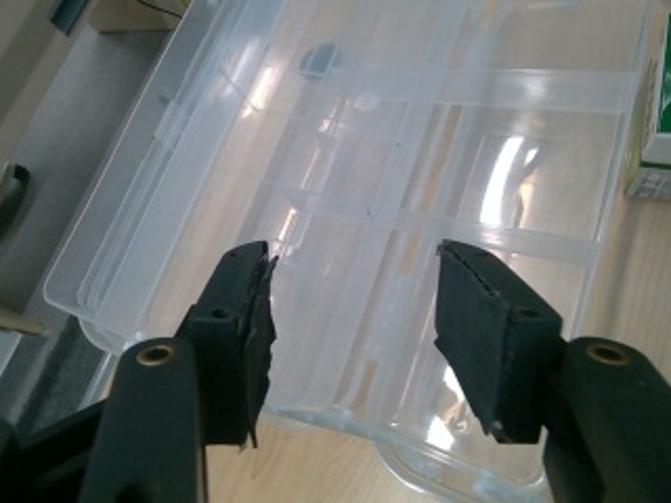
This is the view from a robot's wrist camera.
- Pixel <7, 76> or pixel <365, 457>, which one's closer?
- Pixel <365, 457>
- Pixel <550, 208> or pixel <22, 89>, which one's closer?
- Pixel <550, 208>
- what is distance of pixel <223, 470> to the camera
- 357 millimetres
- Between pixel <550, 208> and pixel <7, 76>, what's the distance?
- 1298 millimetres
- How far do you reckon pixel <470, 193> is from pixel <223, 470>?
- 296 millimetres
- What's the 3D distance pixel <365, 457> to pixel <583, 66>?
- 349 millimetres
